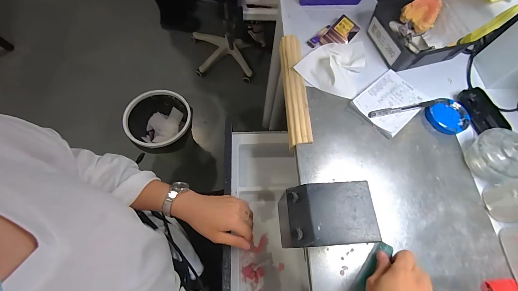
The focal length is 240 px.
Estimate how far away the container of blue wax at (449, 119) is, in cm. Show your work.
Edge pixels: (425, 116), (469, 116)
True size across the view ≈ 9.0 cm
Apparent size = 469 - 425 = 44 px
Depth = focal length · true size / apparent size = 240 · 9.0 / 44 = 49.1 cm
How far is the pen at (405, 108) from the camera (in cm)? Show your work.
Edge pixels: (368, 116), (450, 99)
True size across the view ≈ 17.0 cm
Apparent size = √((450 - 368)² + (116 - 99)²) = 84 px
Depth = focal length · true size / apparent size = 240 · 17.0 / 84 = 48.6 cm
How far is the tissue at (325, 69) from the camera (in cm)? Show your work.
Edge pixels: (293, 67), (364, 67)
True size across the view ≈ 15.6 cm
Apparent size = 364 - 293 = 71 px
Depth = focal length · true size / apparent size = 240 · 15.6 / 71 = 52.7 cm
